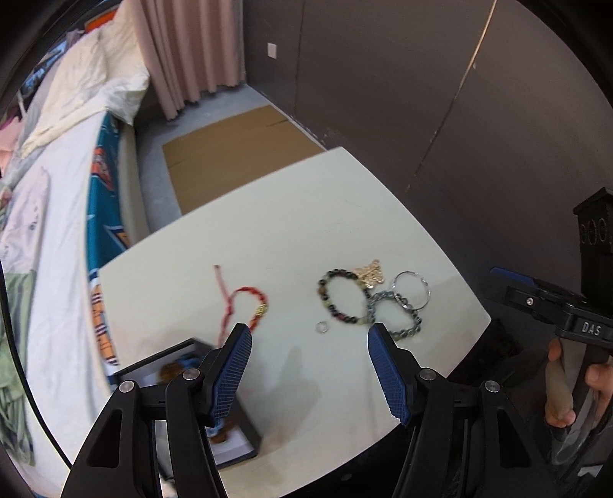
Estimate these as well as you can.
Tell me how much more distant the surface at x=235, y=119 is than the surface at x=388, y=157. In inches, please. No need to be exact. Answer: 15
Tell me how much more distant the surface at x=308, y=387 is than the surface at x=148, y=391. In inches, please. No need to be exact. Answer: 6
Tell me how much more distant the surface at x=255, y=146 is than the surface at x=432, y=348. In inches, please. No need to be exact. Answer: 30
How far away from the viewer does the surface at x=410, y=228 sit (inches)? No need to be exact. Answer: 12
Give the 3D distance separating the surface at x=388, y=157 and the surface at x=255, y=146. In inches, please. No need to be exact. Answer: 24
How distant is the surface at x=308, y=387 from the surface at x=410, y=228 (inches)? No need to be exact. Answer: 10
